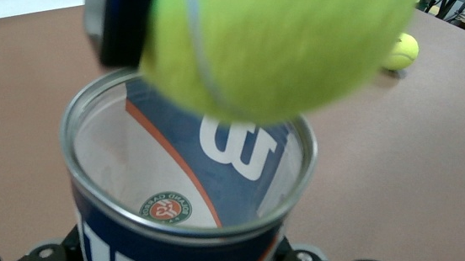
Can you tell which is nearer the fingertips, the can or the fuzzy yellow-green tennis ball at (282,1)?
The can.
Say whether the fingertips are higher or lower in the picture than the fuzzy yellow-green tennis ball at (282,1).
Lower.
